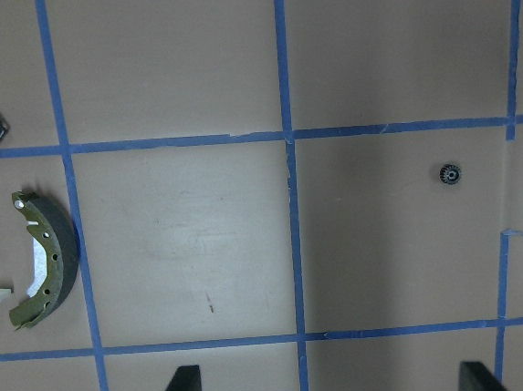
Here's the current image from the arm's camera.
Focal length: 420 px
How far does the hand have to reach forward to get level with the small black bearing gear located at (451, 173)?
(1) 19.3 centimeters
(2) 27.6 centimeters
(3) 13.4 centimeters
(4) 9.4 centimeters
(2) 27.6 centimeters
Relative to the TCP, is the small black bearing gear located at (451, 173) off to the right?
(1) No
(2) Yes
(2) Yes
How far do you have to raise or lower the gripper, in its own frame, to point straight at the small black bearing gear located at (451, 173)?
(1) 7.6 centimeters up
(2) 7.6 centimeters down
(1) 7.6 centimeters up
